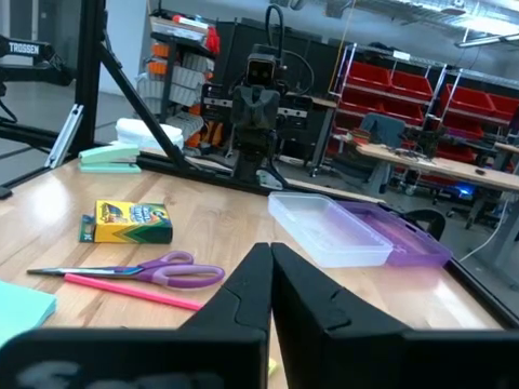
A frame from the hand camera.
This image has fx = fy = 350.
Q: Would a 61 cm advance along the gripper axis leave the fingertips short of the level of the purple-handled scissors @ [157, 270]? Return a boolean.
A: False
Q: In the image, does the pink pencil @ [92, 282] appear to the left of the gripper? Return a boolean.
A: True
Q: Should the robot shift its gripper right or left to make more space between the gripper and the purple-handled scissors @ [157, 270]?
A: Right
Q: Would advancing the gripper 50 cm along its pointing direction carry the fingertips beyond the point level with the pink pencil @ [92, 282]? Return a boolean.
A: True
